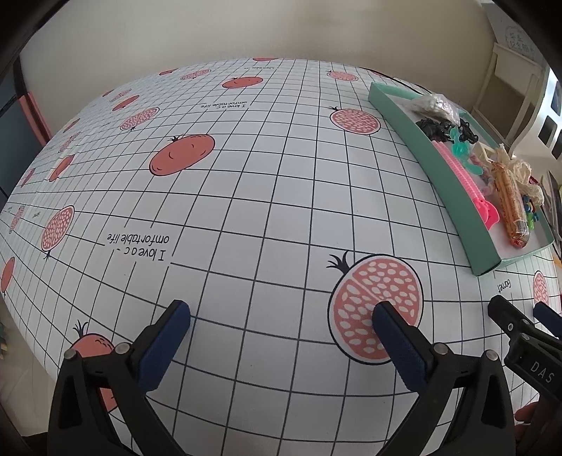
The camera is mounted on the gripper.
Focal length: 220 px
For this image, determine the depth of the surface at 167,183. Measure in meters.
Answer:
It's about 0.166 m away.
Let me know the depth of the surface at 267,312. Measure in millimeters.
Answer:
114 mm, roughly.
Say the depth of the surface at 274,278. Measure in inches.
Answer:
About 4.9 in.
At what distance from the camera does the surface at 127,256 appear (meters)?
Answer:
It's 0.130 m away.
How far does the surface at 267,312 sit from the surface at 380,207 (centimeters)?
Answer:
It comes to 11.1 cm.
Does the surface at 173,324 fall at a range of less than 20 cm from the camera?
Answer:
yes
